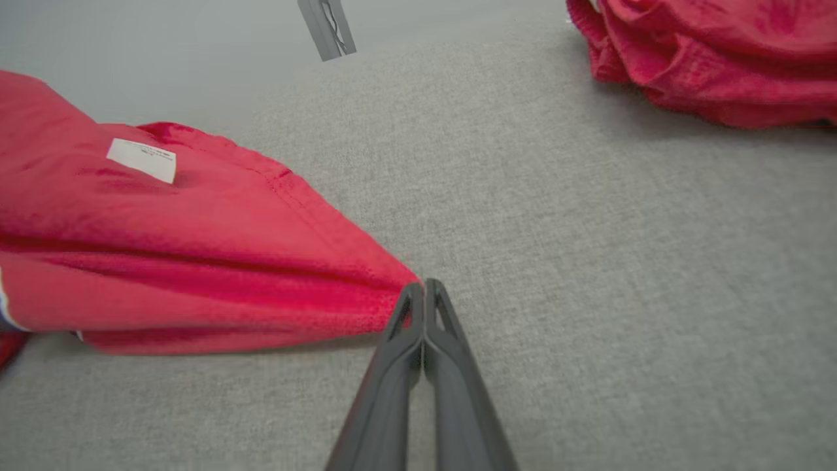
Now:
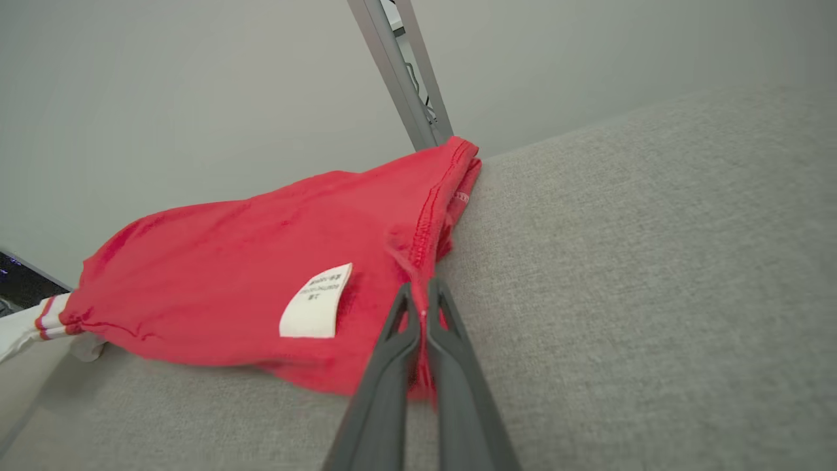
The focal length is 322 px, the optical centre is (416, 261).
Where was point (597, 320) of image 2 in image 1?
[369, 84]
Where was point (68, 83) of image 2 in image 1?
out of view
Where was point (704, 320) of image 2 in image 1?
[415, 76]
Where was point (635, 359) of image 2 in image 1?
[379, 92]
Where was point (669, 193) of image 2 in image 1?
[430, 42]
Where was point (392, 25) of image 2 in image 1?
out of view
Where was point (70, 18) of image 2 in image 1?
out of view
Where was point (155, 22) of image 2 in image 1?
out of view
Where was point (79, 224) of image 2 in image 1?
out of view
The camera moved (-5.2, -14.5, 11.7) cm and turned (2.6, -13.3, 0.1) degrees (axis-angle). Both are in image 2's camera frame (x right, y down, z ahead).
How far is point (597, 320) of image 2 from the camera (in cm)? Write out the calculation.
Match in image 1: (369, 84)
Lens distortion: small
Corrected for the turn = (369, 84) rotated by (-2.6, 13.3, -0.1) degrees = (444, 104)
Shift in y = 104 - 320 = -216 px
Pixels from centre = 104 - 261 = -157 px
Depth = (focal length · move down - pixels from centre · move ahead) / shift = (322 · (-14.5) - (-157) · 11.7) / (-216) = (-4669 - (-1836.9)) / (-216) = -2832.1 / (-216) = 13.1 cm
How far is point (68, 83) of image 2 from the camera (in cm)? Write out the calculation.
Match in image 1: out of view, so can't triangulate
Depth ≈ 49.4 cm
